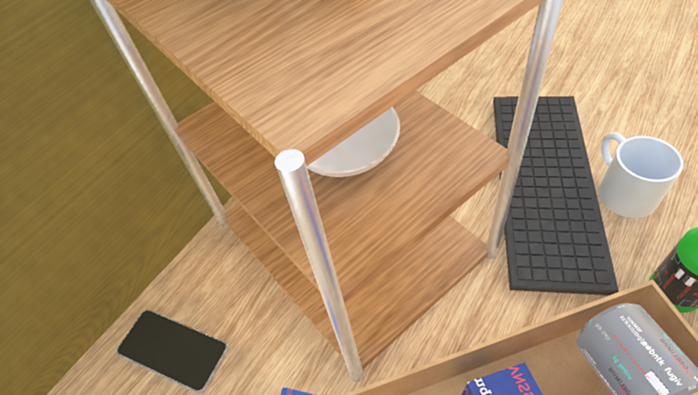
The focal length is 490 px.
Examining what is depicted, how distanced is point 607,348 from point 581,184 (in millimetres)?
296

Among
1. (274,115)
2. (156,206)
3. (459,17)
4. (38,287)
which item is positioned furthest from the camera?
(156,206)

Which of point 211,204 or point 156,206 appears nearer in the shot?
point 156,206

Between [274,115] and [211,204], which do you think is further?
[211,204]

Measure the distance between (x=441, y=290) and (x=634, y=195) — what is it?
0.939 feet

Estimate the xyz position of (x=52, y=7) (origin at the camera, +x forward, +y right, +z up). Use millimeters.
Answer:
(448, -272, 174)

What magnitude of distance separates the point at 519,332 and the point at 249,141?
1.204 feet

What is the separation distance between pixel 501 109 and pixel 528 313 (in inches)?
13.86

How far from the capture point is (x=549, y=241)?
2.154 ft

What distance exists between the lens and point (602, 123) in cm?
79.2

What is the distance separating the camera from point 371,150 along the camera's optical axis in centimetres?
53.0

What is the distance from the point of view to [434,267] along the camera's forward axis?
65.6cm

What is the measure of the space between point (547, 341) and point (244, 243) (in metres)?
0.426

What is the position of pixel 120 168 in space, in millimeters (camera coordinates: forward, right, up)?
(582, -272, 35)

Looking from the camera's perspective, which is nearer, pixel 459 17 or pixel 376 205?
pixel 459 17

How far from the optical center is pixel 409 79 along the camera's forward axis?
0.309 metres

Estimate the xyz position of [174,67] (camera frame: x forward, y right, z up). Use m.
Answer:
(0.590, -0.210, 0.157)

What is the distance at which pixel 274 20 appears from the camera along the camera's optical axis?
36.3 centimetres

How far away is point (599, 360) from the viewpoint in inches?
18.94

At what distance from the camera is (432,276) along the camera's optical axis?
648 mm

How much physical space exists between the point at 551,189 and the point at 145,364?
0.602 metres

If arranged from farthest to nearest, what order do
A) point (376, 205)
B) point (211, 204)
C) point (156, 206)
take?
point (211, 204)
point (156, 206)
point (376, 205)

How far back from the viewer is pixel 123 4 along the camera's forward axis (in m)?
0.401
